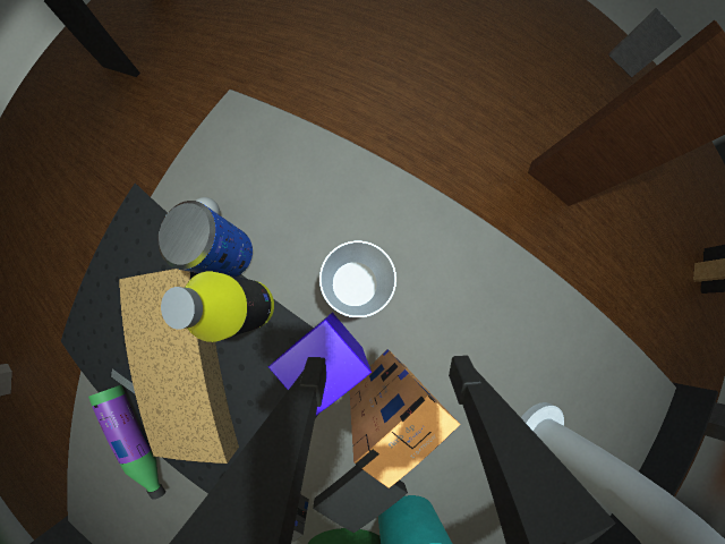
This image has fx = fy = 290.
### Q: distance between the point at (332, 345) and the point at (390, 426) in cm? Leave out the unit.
8.0

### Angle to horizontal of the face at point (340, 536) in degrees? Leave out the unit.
90

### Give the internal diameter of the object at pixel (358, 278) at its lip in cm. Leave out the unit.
6.6

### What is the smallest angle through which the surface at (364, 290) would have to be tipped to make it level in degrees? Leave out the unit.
0

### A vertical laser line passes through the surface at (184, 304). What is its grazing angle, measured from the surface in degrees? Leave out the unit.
90

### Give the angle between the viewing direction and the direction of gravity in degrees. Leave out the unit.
6

